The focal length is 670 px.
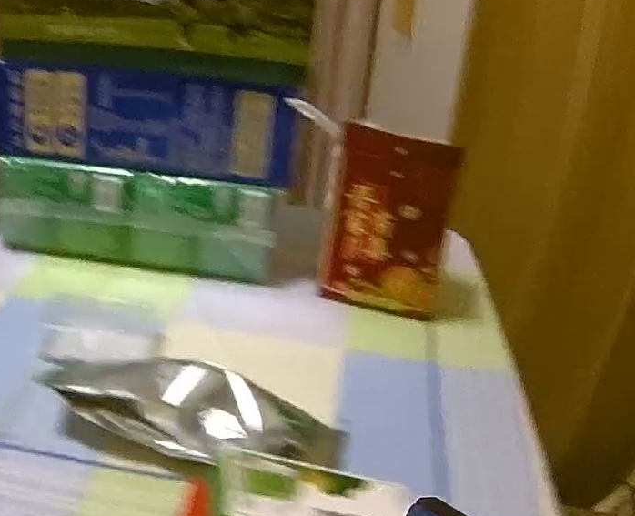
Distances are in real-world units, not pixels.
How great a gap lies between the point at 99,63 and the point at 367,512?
1.357 ft

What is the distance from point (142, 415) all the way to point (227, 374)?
0.059m

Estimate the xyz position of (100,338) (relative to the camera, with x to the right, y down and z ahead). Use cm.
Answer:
(-16.8, 6.2, 50.9)

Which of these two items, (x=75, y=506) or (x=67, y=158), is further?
(x=67, y=158)

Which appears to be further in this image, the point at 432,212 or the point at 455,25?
the point at 455,25

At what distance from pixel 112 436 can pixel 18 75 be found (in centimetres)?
33.4

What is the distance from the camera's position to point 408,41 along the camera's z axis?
1076 millimetres

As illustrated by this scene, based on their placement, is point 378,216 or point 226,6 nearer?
point 226,6

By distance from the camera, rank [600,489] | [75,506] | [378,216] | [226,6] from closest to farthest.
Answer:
[75,506], [226,6], [378,216], [600,489]

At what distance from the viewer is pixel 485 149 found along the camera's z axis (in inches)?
30.43

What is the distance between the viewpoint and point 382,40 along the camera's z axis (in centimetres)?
135.1

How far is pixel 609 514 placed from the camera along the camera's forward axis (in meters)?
0.877

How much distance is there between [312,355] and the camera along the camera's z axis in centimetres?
53.7

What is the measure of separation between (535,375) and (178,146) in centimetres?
59.5

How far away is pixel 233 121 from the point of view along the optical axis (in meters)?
0.557

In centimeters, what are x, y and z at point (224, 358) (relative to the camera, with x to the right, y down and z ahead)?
(-7.1, 7.6, 51.4)

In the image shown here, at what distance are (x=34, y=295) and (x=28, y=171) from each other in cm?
11.7

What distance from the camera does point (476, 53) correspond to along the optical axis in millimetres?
726

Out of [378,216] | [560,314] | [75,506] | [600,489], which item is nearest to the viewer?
[75,506]

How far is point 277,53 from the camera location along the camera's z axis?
1.729 feet

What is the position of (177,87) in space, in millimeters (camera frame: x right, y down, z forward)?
(-111, -143, 546)

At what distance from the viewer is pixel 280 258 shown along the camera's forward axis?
678mm

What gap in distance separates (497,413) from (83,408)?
308 millimetres
